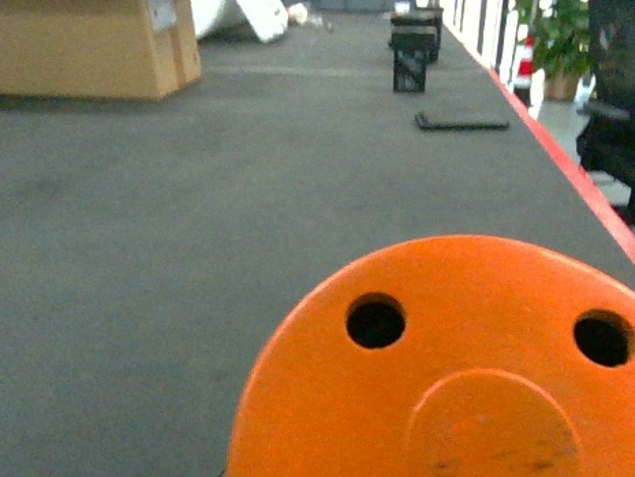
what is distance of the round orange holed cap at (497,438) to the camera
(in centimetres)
6.7 cm
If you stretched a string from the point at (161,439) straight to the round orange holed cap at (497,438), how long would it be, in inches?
14.0 in
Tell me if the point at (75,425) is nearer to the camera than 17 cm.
no
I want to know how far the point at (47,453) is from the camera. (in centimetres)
37.4 cm
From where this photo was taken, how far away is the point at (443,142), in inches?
37.5 in
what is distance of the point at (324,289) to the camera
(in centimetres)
8.2 cm
